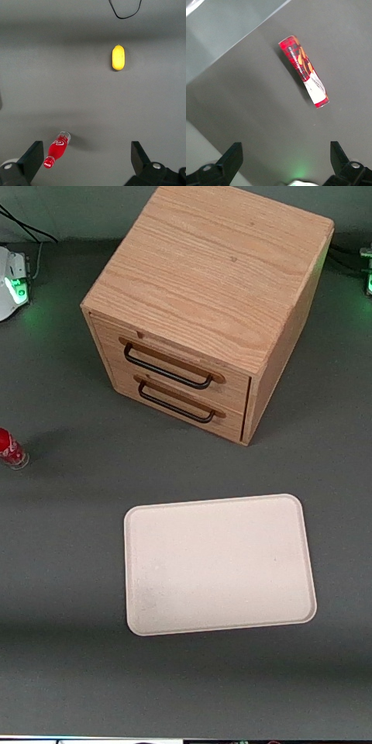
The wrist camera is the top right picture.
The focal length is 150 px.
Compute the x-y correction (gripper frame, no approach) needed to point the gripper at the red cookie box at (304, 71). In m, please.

Right 0.034 meters, then up 0.074 meters

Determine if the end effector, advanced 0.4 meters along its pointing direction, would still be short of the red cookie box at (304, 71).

No

